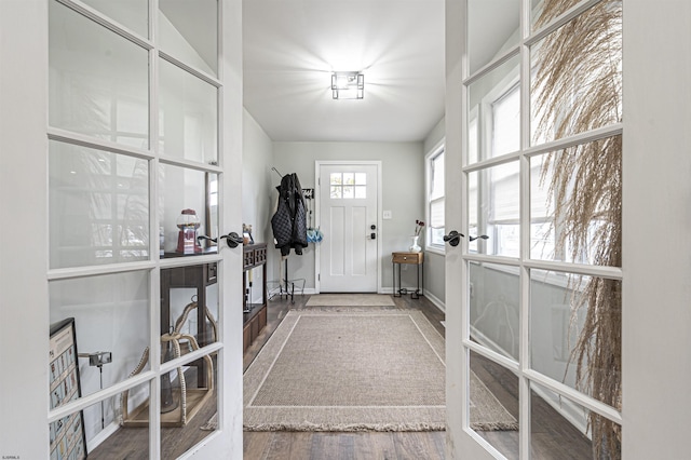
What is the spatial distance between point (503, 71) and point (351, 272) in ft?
13.3

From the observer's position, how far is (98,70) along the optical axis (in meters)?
0.82

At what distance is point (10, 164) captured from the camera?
0.61 m

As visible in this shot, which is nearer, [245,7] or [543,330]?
[543,330]

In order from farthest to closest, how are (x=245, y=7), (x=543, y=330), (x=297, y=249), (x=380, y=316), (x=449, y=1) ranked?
(x=297, y=249) > (x=380, y=316) > (x=245, y=7) > (x=449, y=1) > (x=543, y=330)

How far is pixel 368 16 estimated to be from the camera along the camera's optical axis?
2039 millimetres

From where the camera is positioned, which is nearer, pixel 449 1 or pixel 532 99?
pixel 532 99

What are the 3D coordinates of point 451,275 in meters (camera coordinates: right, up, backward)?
(0.39, -0.17, -1.12)

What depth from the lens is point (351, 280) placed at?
15.8ft

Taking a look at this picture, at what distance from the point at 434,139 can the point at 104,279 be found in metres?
4.05

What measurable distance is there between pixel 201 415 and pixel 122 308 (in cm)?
45

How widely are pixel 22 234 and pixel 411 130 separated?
13.9 feet

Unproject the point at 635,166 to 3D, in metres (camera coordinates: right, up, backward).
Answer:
(0.57, 0.12, -0.60)

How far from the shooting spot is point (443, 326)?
308 cm

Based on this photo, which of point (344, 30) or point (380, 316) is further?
point (380, 316)

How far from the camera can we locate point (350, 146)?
4844mm

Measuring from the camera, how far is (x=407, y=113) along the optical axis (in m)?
3.71

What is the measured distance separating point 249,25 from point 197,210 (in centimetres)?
172

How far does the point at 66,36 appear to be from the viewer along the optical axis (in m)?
0.73

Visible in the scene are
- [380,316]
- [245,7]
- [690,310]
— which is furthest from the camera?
[380,316]

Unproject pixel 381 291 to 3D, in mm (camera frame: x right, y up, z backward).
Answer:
(564, -951, -4785)

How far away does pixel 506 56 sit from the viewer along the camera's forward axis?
0.93 meters

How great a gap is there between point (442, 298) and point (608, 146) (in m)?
3.33
